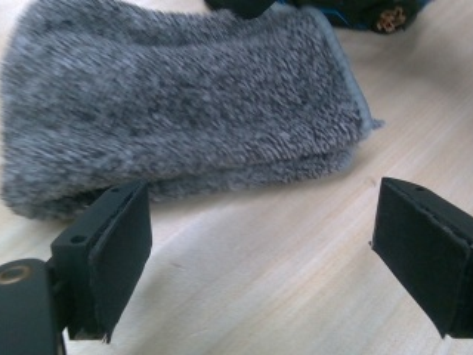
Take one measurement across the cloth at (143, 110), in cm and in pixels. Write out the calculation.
Real span ≈ 15.2 cm
Endpoints: (2, 110), (368, 110)
Span in the image = 368 - 2 = 366 px
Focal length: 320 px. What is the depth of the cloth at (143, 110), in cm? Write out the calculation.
Depth = focal length * real span / span in the image = 320 * 15.2 / 366 = 13.3 cm
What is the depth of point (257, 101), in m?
0.138
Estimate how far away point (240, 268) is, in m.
0.133
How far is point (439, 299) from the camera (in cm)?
7.1
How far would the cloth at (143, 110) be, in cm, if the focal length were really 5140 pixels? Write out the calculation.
Depth = focal length * real span / span in the image = 5140 * 15.2 / 366 = 213.5 cm
